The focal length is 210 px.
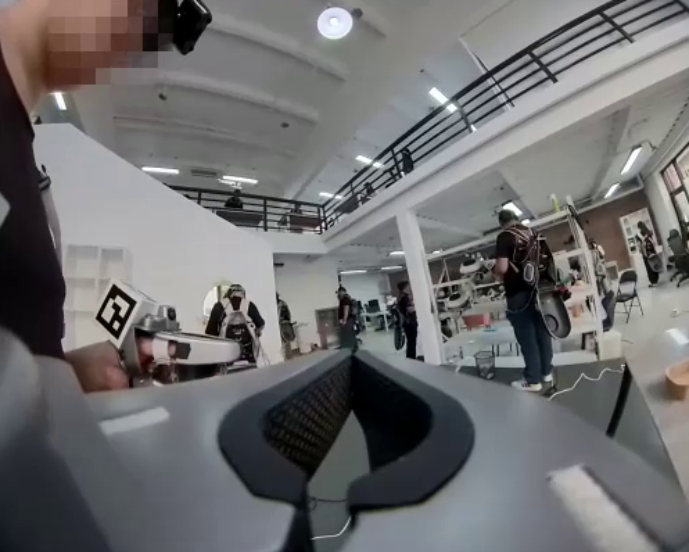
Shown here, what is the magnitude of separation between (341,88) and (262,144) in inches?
114.66

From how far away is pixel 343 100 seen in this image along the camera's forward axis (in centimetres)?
424.7

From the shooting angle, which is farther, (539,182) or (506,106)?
(539,182)

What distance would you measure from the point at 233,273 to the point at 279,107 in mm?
4519

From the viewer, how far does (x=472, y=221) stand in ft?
14.430

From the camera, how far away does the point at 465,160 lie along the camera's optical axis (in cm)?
209.5

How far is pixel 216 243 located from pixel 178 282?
687 millimetres

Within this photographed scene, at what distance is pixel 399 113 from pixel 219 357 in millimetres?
6564

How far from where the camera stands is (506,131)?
159.1 cm

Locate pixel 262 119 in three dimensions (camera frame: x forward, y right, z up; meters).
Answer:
(4.583, -2.313, 4.169)

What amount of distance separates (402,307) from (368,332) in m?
2.869

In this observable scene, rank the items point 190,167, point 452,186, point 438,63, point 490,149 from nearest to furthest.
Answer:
point 490,149 < point 452,186 < point 438,63 < point 190,167

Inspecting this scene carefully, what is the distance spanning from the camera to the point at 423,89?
3817 millimetres

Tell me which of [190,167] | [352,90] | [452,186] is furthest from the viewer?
[190,167]

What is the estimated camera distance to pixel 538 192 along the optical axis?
2.970m

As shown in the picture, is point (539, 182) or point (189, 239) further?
point (539, 182)

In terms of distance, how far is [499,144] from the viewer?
170.8 cm

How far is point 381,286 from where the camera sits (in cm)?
648.5

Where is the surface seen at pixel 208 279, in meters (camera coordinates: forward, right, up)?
(2.160, -1.527, -0.073)

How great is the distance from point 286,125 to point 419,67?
12.535ft

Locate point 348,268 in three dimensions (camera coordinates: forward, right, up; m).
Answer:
(6.032, 0.119, 0.218)

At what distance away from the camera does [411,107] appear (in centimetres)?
442.0

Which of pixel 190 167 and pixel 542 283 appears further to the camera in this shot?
pixel 190 167
